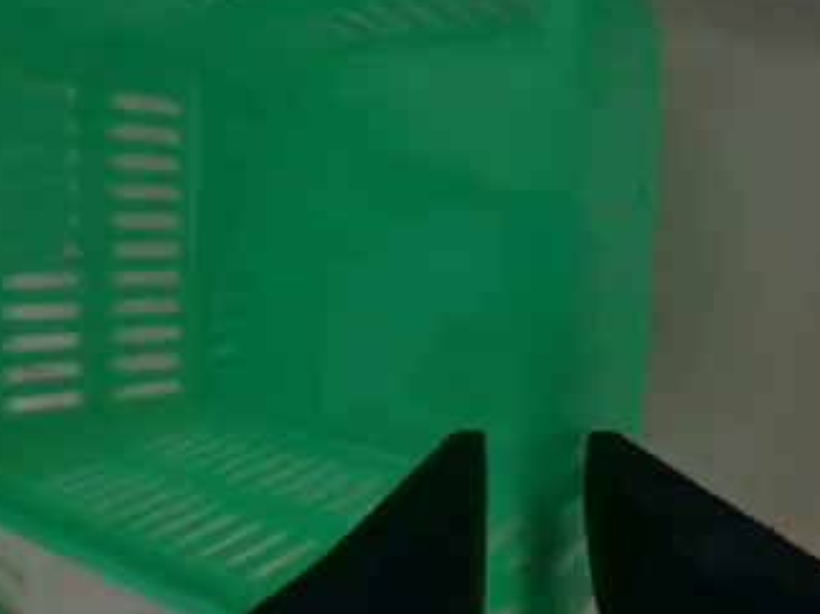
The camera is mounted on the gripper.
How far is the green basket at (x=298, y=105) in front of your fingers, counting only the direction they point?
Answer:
11 centimeters.
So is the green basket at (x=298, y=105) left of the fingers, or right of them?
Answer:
Left.
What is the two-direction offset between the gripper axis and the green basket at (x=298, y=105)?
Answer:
Left 5 centimeters, up 4 centimeters.
